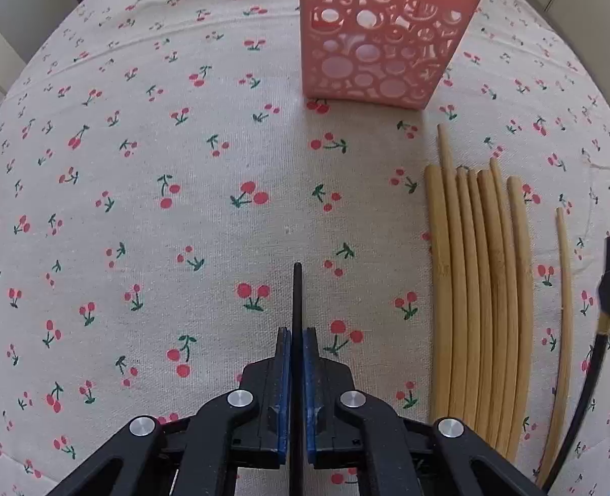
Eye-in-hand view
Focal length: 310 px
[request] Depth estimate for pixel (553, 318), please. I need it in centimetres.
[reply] It's about 12.6 cm away.
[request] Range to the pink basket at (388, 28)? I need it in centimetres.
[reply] Looks like 10.6 cm.
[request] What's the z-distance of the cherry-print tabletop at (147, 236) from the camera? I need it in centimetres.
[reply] Its depth is about 13.5 cm.
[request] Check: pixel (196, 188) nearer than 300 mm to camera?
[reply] yes
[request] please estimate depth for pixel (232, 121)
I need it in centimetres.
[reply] Somewhere near 15.1 cm.
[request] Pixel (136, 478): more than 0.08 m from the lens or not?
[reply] no
